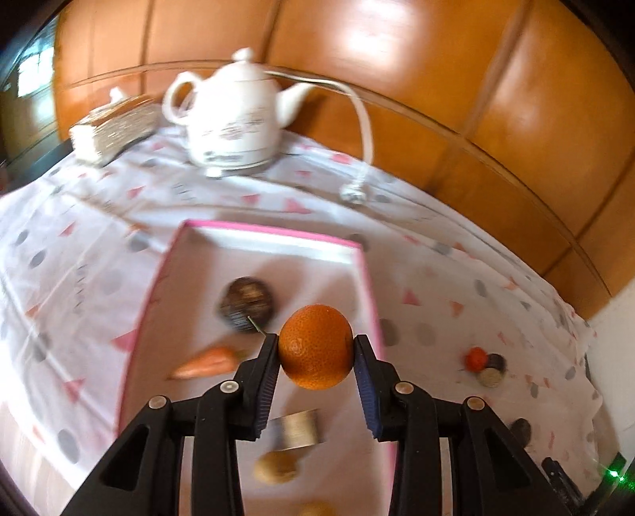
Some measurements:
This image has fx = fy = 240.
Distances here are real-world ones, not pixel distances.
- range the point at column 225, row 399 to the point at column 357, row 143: 0.44 m
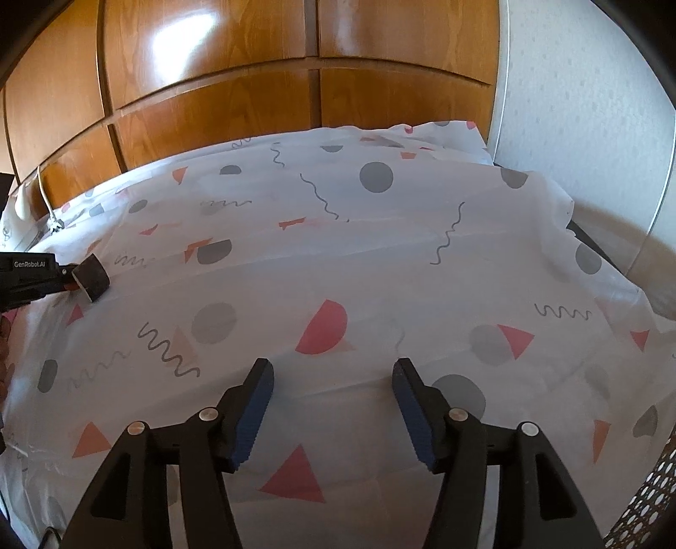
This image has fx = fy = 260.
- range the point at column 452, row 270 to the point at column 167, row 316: 0.20 m
